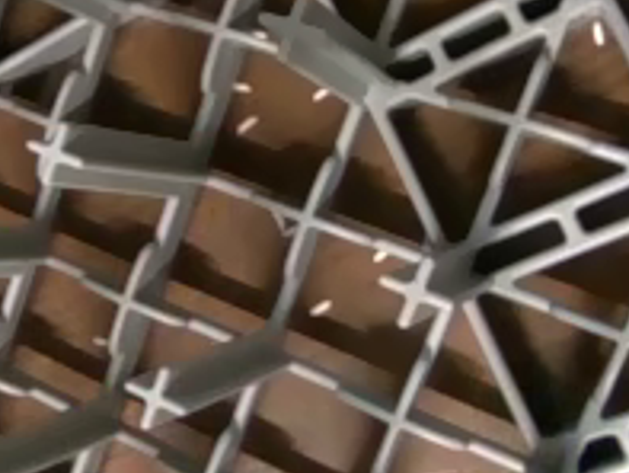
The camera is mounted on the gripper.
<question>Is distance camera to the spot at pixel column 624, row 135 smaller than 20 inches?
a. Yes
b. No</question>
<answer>a</answer>
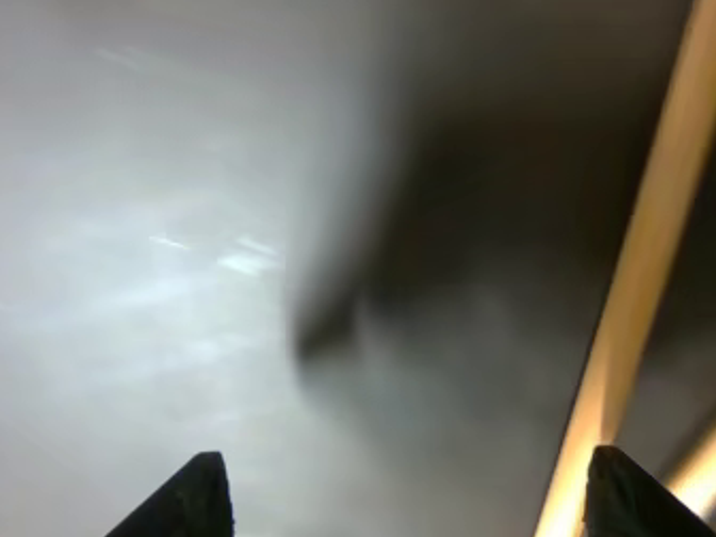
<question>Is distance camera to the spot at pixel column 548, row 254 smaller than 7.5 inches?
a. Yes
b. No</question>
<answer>a</answer>
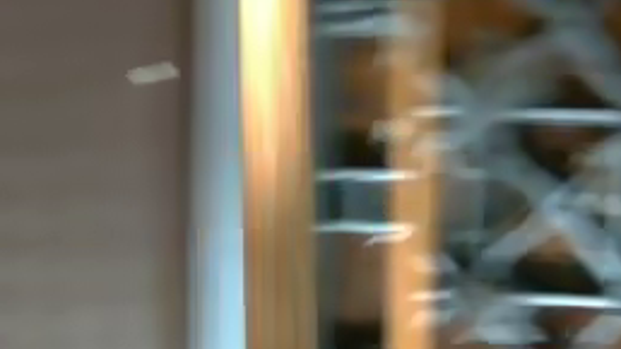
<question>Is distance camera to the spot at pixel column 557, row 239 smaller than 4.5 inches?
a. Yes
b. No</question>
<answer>b</answer>
